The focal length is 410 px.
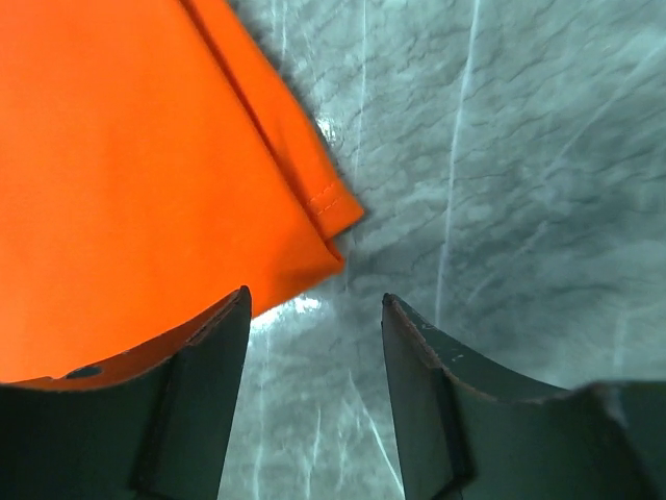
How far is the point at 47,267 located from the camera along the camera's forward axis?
177 millimetres

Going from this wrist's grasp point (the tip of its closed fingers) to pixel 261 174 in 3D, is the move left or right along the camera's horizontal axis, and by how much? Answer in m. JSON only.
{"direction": "left", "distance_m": 0.021}

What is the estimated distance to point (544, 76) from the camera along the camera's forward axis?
15.3 centimetres

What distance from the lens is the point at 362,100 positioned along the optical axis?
166 millimetres

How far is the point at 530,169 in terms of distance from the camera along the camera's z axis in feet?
0.529

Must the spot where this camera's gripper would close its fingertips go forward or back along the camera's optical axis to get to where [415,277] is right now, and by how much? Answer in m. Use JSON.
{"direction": "forward", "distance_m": 0.030}

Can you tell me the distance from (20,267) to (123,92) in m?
0.092

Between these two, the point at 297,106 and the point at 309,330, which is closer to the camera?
the point at 297,106

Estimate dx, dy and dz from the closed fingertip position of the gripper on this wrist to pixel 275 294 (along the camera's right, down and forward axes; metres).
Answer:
(-0.018, 0.000, 0.023)

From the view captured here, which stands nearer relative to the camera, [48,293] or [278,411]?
[48,293]

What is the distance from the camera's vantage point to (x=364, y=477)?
0.207 meters

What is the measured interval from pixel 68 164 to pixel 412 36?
0.491 feet

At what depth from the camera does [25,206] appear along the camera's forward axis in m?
0.175

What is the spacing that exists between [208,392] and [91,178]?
0.115 m

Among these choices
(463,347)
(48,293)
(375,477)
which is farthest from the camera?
(375,477)

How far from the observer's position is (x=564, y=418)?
0.040 meters

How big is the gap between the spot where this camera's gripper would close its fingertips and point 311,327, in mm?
47

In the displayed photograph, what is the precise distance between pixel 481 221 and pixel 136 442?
146 millimetres

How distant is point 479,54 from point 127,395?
0.161 meters

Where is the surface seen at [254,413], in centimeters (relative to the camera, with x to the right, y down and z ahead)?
(-4.0, 8.3, 21.0)

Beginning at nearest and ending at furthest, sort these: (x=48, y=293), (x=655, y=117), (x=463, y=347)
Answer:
(x=463, y=347)
(x=655, y=117)
(x=48, y=293)

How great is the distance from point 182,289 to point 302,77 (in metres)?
0.102

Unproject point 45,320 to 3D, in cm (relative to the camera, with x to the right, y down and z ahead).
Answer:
(-12.9, 3.0, 18.2)

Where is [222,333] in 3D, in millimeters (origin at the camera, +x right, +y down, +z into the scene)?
(-30, 23, 113)

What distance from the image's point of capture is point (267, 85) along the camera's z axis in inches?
6.19

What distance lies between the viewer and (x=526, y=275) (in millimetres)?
171

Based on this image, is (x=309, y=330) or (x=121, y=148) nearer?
(x=121, y=148)
